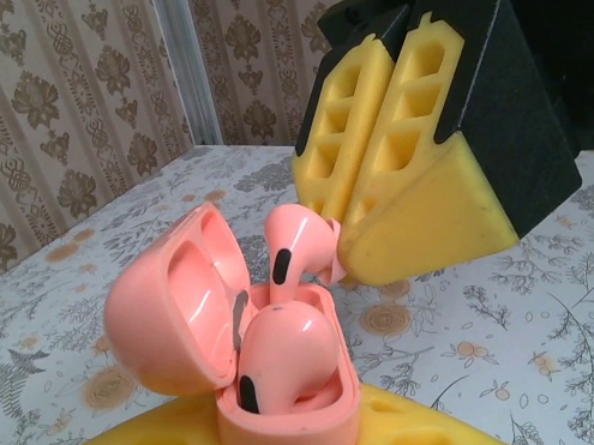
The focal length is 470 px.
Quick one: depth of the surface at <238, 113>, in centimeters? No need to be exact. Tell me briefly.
It's 85 centimeters away.
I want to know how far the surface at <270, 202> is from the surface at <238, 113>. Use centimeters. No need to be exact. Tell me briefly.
The distance is about 32 centimeters.
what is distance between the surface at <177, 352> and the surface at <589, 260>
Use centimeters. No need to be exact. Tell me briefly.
Close to 42 centimeters.
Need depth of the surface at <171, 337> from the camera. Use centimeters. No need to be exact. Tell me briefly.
Looks like 6 centimeters.
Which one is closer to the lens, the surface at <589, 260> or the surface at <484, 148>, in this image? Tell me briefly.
The nearer one is the surface at <484, 148>.
